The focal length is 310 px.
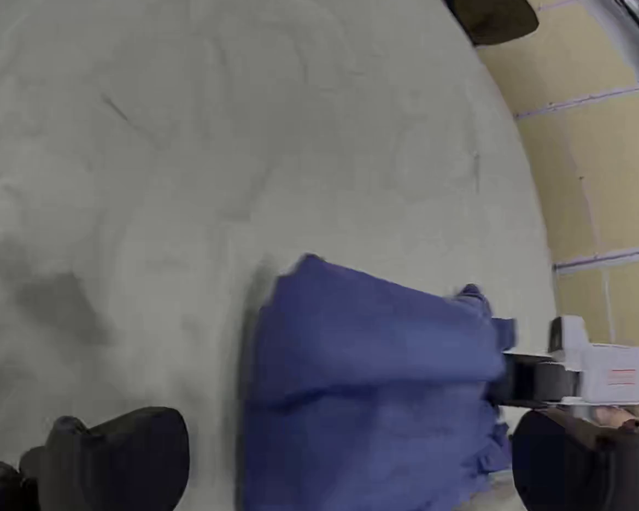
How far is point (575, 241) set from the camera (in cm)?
125.8

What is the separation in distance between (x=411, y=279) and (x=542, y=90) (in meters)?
2.13

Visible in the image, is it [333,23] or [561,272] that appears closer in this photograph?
[333,23]

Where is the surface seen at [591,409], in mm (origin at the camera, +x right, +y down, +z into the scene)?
(251, 146, 190)

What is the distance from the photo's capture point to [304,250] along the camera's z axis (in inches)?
6.32

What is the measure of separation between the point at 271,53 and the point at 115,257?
152 mm

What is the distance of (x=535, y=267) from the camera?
707mm

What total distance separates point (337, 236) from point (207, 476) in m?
0.14

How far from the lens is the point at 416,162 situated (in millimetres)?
273

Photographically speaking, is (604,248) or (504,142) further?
(604,248)

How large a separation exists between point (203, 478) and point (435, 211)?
27.5 cm

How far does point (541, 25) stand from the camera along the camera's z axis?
4.827 feet

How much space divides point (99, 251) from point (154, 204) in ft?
0.10

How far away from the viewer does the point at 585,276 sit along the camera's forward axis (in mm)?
1193

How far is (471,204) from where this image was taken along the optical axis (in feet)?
1.20

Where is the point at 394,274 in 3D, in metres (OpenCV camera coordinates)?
(0.052, 0.013, 0.212)

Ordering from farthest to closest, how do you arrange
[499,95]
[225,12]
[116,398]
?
[499,95] > [225,12] > [116,398]

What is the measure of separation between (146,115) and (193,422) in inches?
4.93

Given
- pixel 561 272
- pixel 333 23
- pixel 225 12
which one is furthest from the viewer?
pixel 561 272

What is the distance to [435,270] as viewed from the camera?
0.26 meters

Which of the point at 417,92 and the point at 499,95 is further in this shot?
the point at 499,95

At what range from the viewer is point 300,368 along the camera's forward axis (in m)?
0.11

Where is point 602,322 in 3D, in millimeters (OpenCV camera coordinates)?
(1397, 334, 1089)
